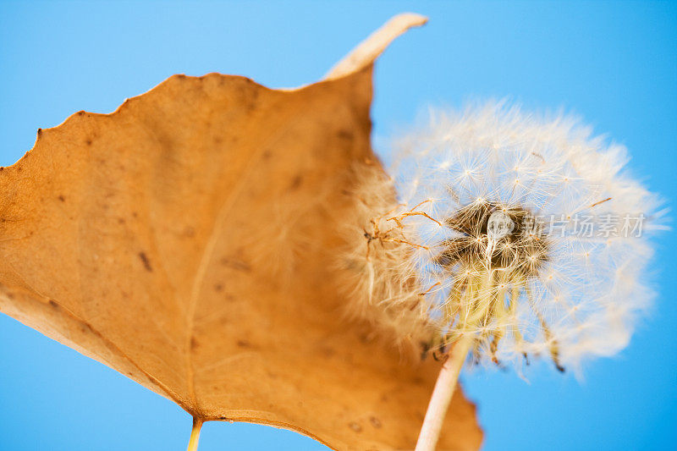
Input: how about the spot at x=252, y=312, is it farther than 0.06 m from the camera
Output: yes
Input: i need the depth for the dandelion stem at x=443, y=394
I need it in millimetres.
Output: 116 mm or so.
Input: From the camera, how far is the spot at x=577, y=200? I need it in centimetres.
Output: Somewhere near 11.8 cm.
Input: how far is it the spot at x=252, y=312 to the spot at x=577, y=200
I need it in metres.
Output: 0.049 m
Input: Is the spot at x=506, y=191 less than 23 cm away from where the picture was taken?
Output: yes
